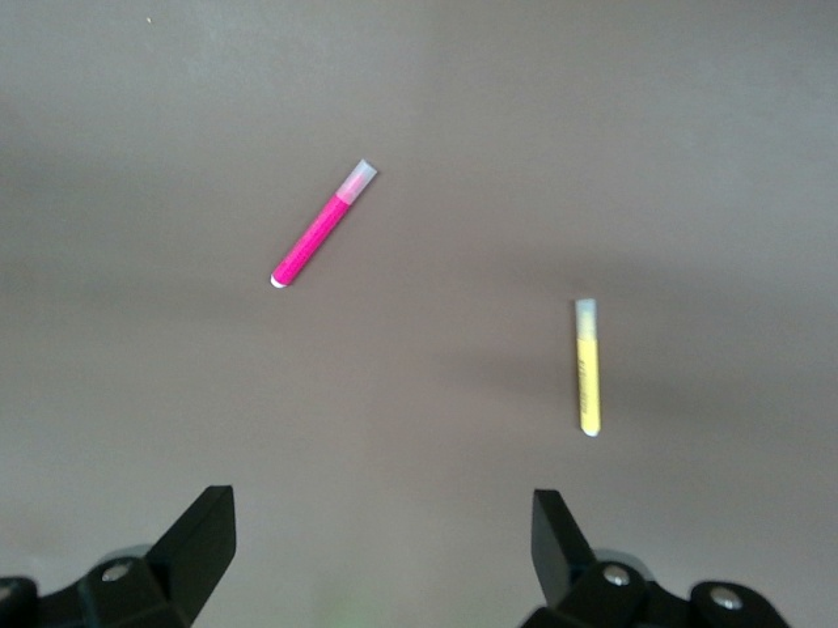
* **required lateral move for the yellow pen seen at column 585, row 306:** right
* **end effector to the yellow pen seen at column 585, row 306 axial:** 11.0in
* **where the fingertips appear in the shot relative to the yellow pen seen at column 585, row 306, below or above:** below
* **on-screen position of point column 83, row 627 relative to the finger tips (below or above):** below
